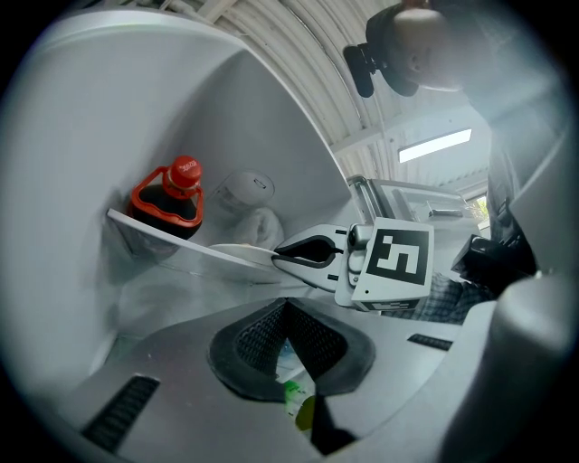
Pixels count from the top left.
Question: Under 500 millimetres from the camera, the surface at (x=392, y=210)?
Answer: yes

Question: how much farther is the surface at (x=195, y=315) compared to the surface at (x=383, y=253)
Answer in mm.
Answer: about 196 millimetres

Question: Estimate the distance from the camera to the surface at (x=310, y=111). Answer in mm.
Answer: about 1178 millimetres

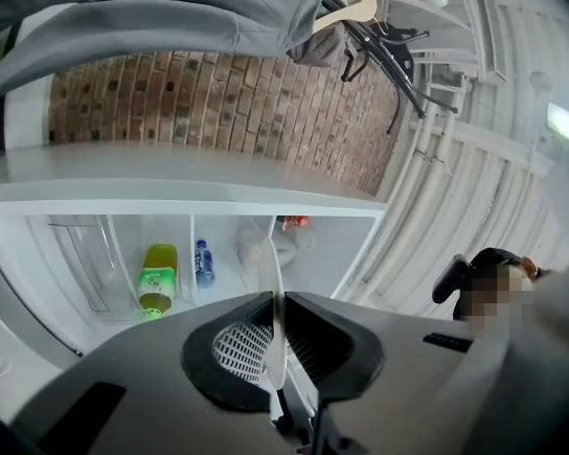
Question: Under 300 millimetres from the camera, the surface at (x=266, y=156)?
Answer: no

Question: Estimate the distance from the camera to the surface at (x=231, y=264). Answer in mm.
Answer: about 658 millimetres

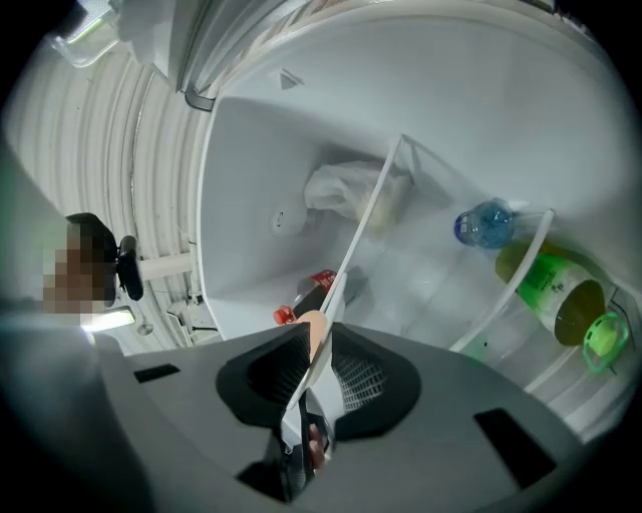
Question: Under 600 millimetres from the camera, the surface at (x=309, y=192)?
Answer: yes

Question: Estimate the distance from the camera to the surface at (x=458, y=245). Answer in mm.
Answer: about 320 millimetres

